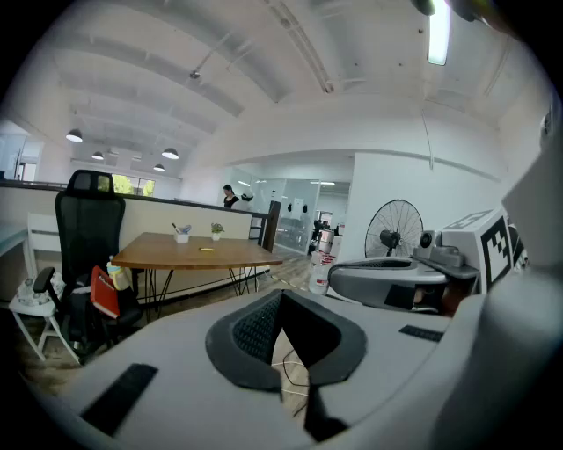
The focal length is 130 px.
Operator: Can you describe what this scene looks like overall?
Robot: This is a bright indoor workspace with white walls and a high white ceiling, seen through a wide fisheye lens. Furniture stands around a wooden floor, and pale equipment with dark parts fills the foreground. Glass partitions and more of the workspace can be seen in the background.
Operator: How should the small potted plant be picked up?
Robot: Grip the pot gently and keep it upright.
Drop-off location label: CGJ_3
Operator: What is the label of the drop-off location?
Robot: The drop-off location label is CGJ_3.
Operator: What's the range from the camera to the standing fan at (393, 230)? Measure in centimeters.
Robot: ~113 centimetres
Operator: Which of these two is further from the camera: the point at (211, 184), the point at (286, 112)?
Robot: The point at (211, 184)
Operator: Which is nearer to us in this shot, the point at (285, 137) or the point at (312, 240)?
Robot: The point at (285, 137)
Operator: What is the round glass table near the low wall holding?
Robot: The table is wooden and not round; it holds a pen cup and a small plant.
